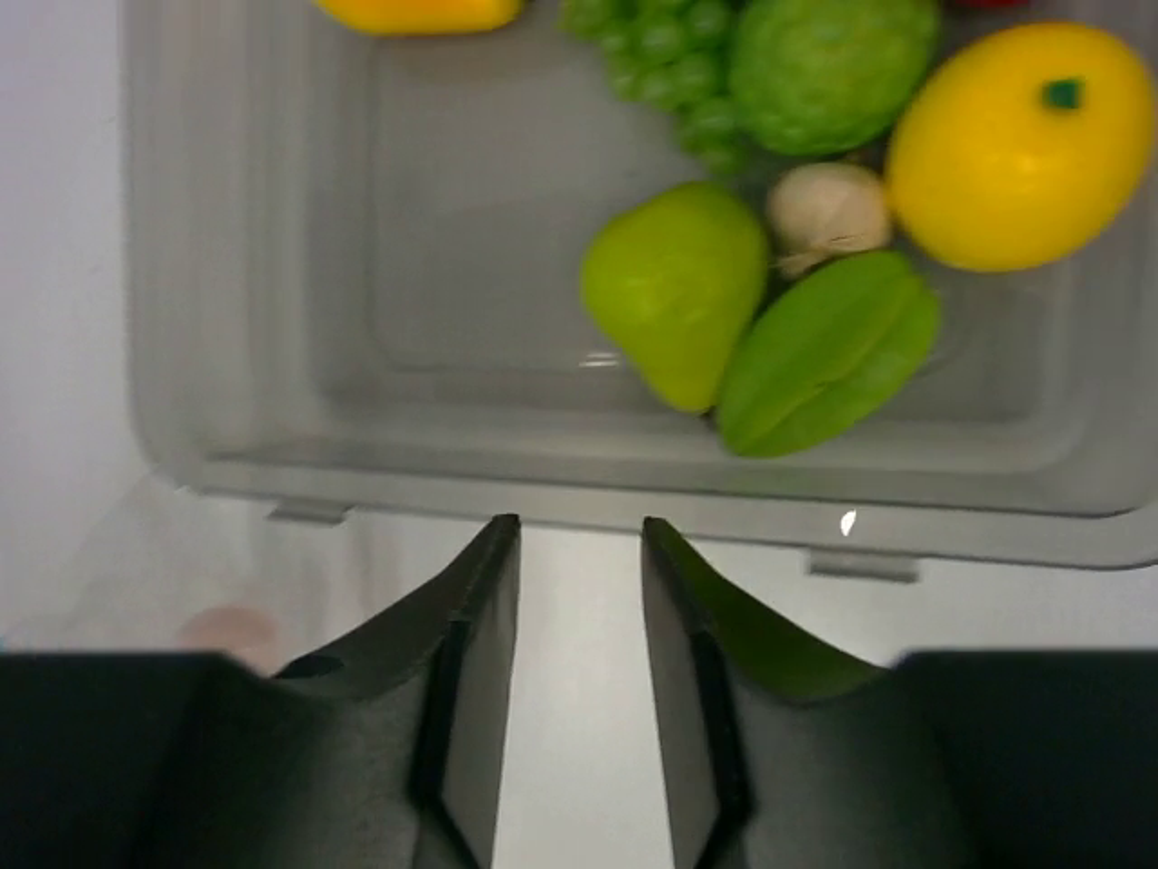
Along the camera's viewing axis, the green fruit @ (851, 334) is 10.1 inches out.
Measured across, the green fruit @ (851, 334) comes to 2.1 inches.
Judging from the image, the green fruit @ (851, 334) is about 3.7 inches long.
